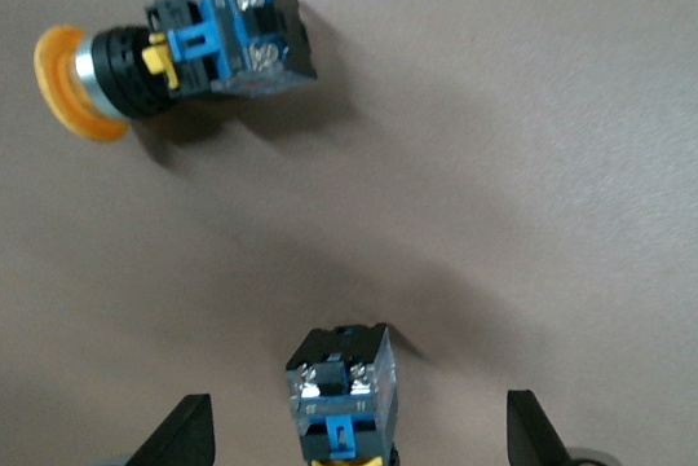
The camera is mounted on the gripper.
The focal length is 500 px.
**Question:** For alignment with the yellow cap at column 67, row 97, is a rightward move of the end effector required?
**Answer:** no

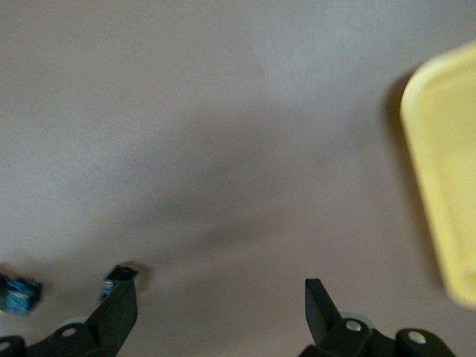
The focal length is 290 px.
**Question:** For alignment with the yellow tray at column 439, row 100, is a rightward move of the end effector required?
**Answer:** yes

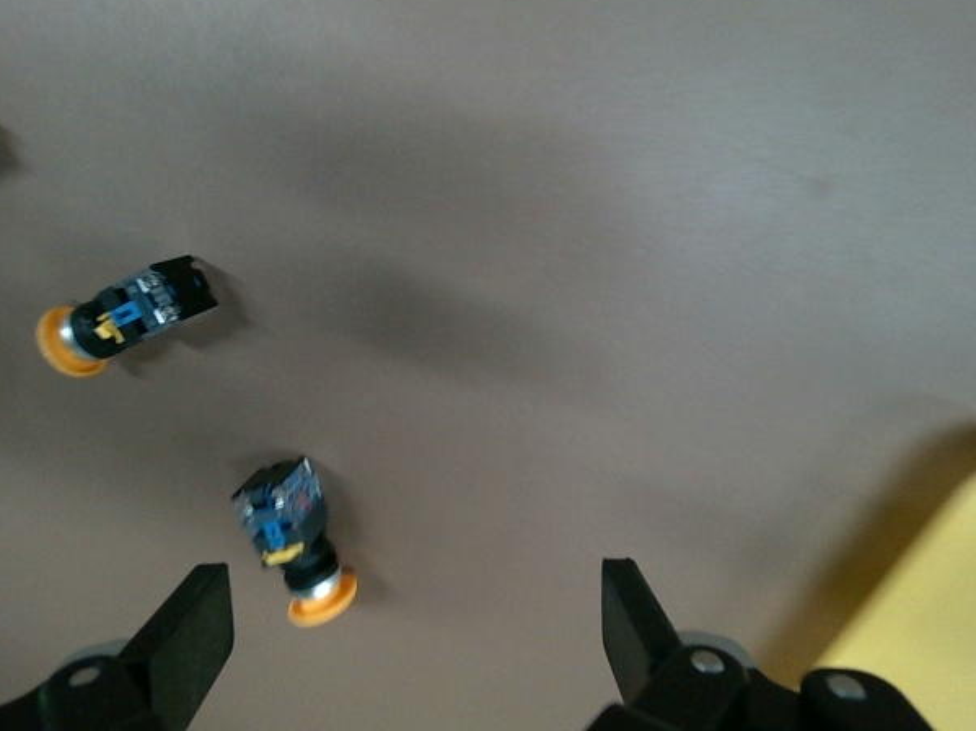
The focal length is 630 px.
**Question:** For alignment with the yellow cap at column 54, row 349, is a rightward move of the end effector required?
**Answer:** no

